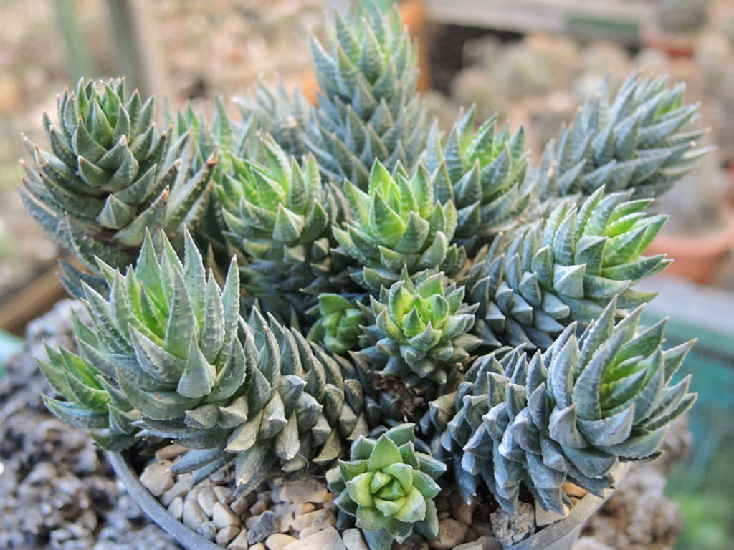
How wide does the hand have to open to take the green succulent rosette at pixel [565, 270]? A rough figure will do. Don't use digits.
Four centimetres
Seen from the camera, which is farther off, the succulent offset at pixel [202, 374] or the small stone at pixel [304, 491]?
The small stone
